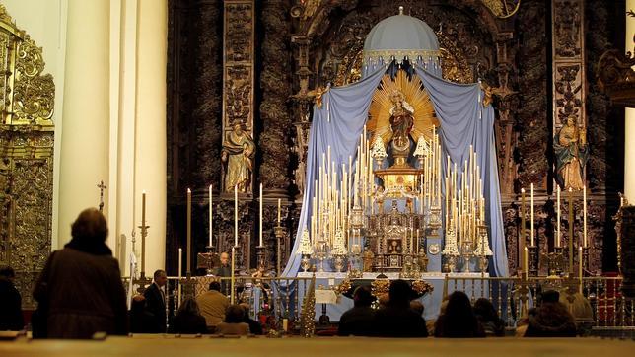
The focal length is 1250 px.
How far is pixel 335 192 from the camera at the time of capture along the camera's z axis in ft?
74.2

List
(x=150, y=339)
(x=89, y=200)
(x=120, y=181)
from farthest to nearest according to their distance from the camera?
(x=120, y=181) → (x=89, y=200) → (x=150, y=339)

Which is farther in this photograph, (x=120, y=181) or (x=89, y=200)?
(x=120, y=181)

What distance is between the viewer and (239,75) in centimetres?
2506

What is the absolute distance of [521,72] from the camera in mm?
25141

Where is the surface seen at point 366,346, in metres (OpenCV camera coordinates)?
(0.25, 0.86, 6.41)

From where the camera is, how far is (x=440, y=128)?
2419 cm

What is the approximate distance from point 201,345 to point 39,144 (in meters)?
15.3

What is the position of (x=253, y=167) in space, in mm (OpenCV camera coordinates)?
(-1266, -226, 24797)

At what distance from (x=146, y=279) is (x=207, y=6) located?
10.5m

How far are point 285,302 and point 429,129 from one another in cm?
483

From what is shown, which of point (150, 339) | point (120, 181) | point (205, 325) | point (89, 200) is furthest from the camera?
point (120, 181)

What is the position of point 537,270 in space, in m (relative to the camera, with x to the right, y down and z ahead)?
(4.07, 1.70, 23.02)

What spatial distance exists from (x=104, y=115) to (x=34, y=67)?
10.5 feet

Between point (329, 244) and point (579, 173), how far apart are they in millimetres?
5114

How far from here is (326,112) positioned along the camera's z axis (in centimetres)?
2419

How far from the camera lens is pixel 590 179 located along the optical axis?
24219mm

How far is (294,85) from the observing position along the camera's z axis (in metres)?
25.8

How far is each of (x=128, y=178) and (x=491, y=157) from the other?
22.2 feet

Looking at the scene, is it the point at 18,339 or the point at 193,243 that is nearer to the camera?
the point at 18,339

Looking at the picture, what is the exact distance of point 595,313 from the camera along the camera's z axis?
69.4 feet

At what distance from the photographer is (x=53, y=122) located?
21.3 metres
